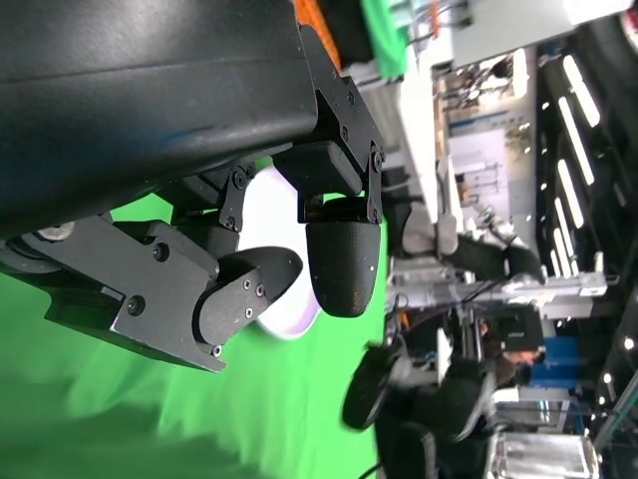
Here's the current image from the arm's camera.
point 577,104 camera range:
496.2 cm
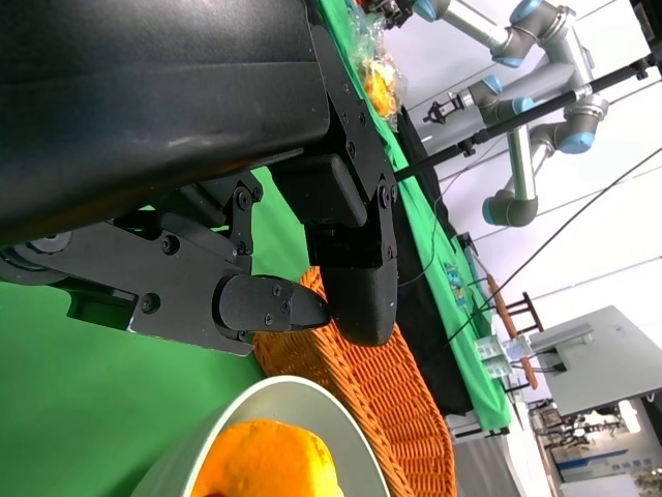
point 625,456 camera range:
442.3 cm
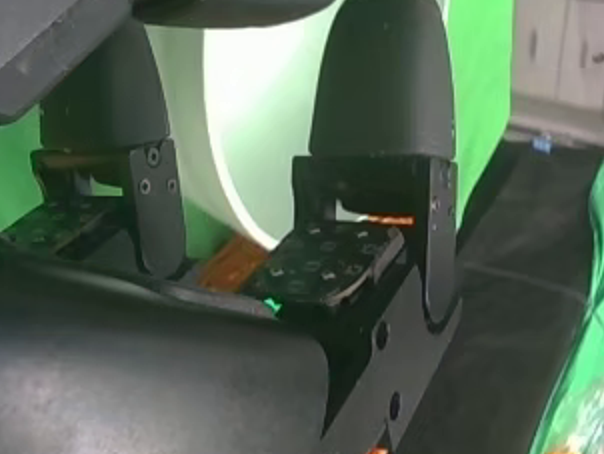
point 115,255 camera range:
17.4 cm
